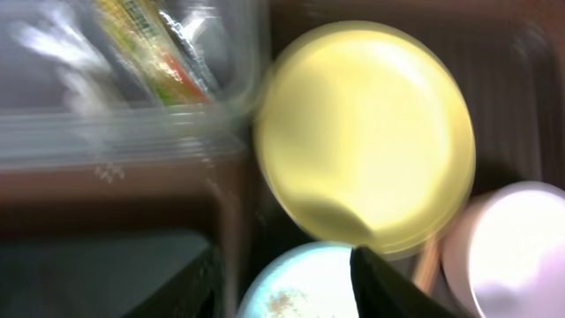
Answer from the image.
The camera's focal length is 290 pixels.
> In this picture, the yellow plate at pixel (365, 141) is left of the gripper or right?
Right
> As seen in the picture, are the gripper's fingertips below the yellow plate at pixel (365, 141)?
Yes
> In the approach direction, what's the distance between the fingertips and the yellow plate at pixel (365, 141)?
162 millimeters
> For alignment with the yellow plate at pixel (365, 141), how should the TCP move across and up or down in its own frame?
72 millimeters to the right / 24 millimeters down
